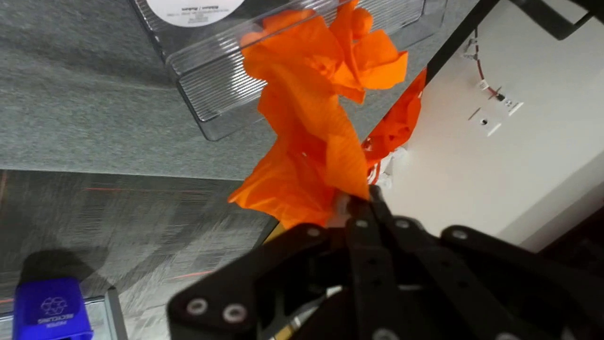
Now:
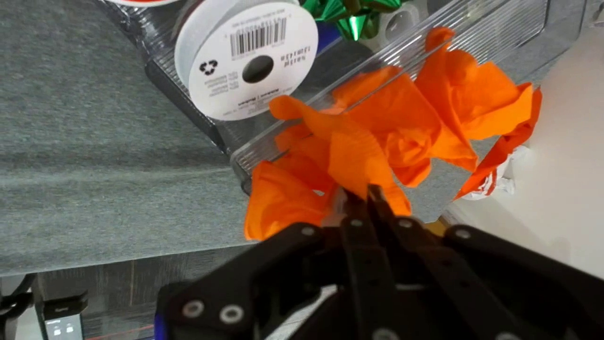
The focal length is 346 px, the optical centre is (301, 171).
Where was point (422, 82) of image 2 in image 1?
[333, 30]
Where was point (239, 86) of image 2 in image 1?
out of view
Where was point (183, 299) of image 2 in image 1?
on the gripper
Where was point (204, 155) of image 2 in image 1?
[130, 68]
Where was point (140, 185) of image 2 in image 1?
[57, 85]
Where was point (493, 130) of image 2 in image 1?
[379, 83]
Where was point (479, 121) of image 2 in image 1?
[370, 71]
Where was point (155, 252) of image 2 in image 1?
[58, 166]
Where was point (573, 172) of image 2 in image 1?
[436, 172]
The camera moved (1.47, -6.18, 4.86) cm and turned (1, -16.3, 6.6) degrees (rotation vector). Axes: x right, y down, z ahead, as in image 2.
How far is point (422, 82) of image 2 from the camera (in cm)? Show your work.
Same point in image 1: (333, 30)
Lens distortion: small
With the camera's turn undone = (333, 30) rotated by (-1, 16.3, -6.6) degrees = (419, 20)
Shift in y = 20 − 82 = -62 px
Pixels from centre = 20 − 171 = -151 px
Depth = (focal length × move down − pixels from centre × move ahead) / shift = (346 × (-6.18) − (-151) × 4.86) / (-62) = (-2138.28 − (-733.86)) / (-62) = -1404.42 / (-62) = 22.7 cm
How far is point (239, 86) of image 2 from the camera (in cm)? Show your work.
Same point in image 1: out of view, so can't triangulate
Depth ≈ 19.5 cm
